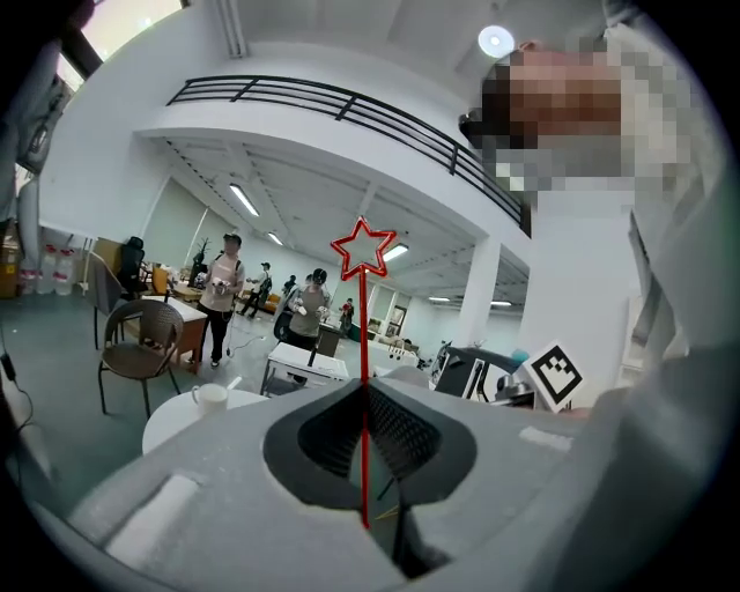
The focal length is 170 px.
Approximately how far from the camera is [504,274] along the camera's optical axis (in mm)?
3048

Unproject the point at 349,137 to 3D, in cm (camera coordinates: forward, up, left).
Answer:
(141.0, 157.1, 16.5)

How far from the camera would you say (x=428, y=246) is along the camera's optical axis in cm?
331.1

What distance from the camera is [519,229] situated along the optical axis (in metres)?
1.966

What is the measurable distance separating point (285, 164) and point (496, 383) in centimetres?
329.8

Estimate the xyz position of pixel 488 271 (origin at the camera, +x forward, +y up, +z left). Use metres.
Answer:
(1.767, 0.246, -1.415)

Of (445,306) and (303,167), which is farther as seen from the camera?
(445,306)

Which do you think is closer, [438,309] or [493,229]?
[493,229]

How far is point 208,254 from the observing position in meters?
3.820

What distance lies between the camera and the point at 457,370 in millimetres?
1151

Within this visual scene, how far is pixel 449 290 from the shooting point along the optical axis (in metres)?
4.868

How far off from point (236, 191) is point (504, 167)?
15.475 feet

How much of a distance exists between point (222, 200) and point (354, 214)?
399.3cm

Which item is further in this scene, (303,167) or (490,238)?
(303,167)

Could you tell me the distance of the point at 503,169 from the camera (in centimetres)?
216.5

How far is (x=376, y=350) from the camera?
417.8cm

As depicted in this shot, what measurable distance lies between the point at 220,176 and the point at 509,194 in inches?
211.01
